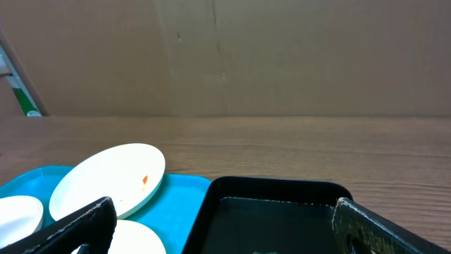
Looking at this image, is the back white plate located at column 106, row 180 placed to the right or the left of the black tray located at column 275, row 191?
left

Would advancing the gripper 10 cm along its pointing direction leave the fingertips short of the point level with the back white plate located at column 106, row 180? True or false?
true

